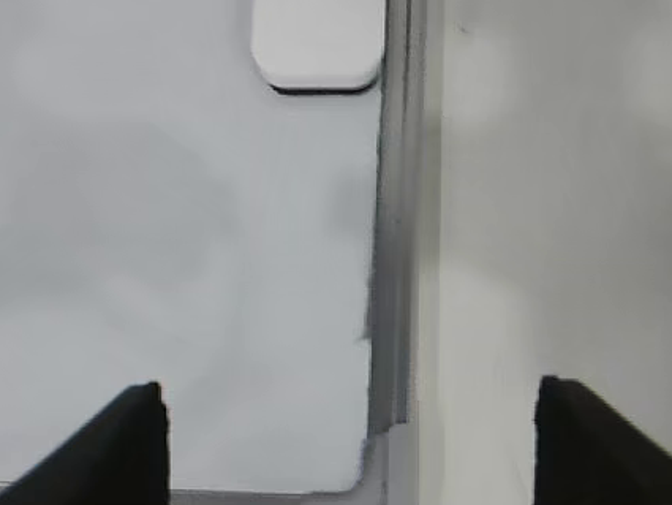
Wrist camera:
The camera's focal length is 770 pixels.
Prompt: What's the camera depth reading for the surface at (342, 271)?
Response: 34.9 centimeters

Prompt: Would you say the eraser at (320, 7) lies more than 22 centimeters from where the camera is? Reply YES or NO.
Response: YES

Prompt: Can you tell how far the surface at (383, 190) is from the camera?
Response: 36.4 centimeters

